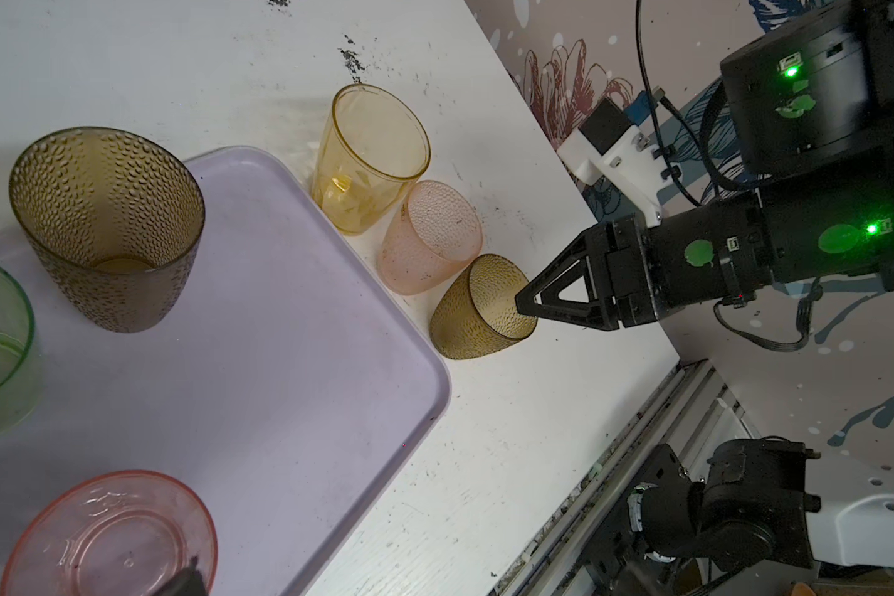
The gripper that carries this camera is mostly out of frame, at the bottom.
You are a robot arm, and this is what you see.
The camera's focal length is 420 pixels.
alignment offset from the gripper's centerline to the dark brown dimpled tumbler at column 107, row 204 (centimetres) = left by 17.4 and up by 4.5
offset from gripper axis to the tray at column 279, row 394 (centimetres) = left by 9.0 and down by 8.0
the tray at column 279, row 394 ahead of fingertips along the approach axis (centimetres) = 19.8
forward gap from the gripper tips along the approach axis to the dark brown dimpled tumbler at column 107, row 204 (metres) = 0.198
